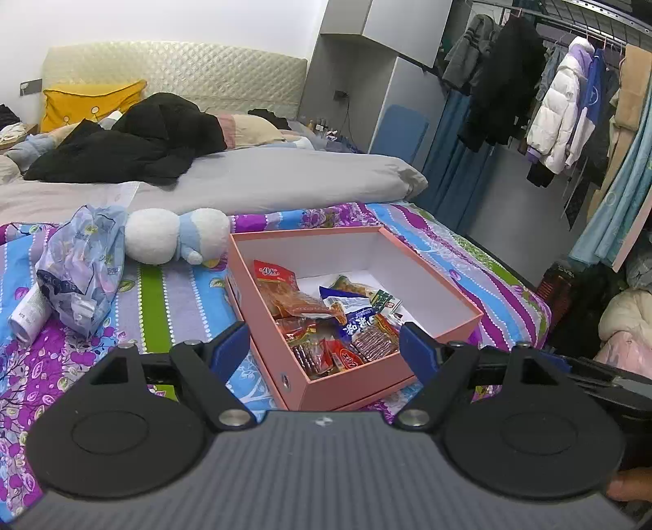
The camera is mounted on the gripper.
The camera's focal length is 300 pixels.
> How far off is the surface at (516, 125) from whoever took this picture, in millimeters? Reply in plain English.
The distance from the camera to the surface at (516, 125) is 1500 millimeters.
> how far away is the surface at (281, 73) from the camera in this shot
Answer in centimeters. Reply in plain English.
The z-distance from the camera to the surface at (281, 73) is 184.5 centimeters.
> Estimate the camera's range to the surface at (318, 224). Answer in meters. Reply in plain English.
Measured from the camera, the surface at (318, 224) is 0.811 meters away.
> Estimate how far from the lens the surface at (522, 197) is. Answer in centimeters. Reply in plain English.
The distance from the camera to the surface at (522, 197) is 204.7 centimeters.
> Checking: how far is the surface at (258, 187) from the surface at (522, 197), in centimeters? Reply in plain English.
The distance separating the surface at (258, 187) and the surface at (522, 197) is roughly 216.3 centimeters.
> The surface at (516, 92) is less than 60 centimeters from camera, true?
no
